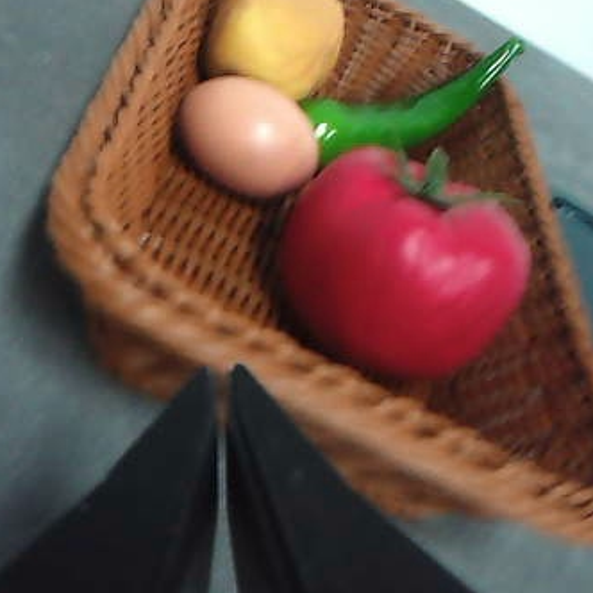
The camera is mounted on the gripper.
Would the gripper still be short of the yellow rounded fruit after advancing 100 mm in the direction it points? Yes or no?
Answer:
Yes.
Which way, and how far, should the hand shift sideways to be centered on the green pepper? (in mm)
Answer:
right by 92
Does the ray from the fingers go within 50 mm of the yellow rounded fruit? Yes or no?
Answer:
Yes.
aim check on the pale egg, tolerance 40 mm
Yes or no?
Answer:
Yes.
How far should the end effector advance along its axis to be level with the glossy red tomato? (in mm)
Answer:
125
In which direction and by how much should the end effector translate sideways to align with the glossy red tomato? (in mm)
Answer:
right by 56
